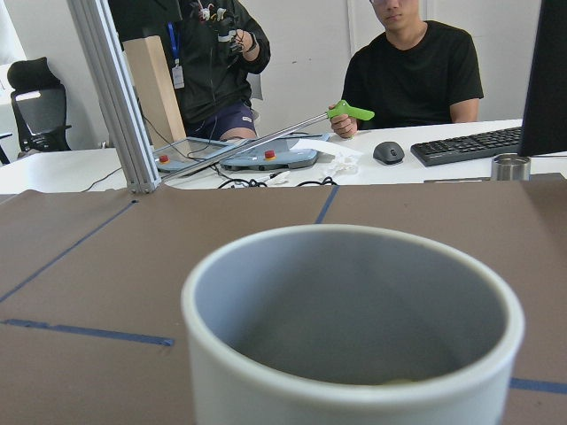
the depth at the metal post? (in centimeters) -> approximately 75.0 centimeters
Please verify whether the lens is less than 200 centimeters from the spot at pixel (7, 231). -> yep
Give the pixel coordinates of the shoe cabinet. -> I'd need a view that shows the shoe cabinet, and this one doesn't.
